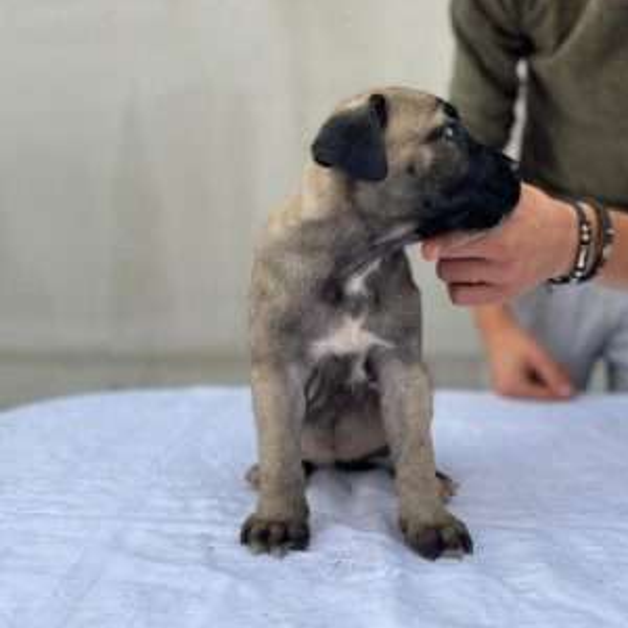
Is the puppy seen at 363,310's width under 8 centimetres?

nope

camera to the beaded bracelet seen at 580,248 distance pls

154 centimetres

The beaded bracelet seen at 580,248, length end to end?

7 centimetres

What depth does the camera see the puppy seen at 363,310 at?

149 centimetres

